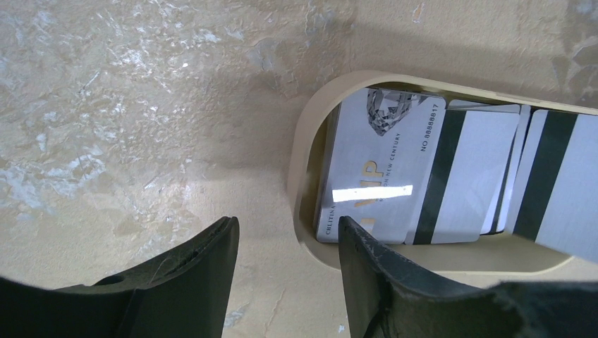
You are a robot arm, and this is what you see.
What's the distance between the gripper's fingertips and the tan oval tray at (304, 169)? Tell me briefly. 1.3in from the fingertips.
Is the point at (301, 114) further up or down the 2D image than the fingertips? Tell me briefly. In the 2D image, the point at (301, 114) appears further up.
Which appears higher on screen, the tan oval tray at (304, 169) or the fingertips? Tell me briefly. The tan oval tray at (304, 169) is higher in the picture.
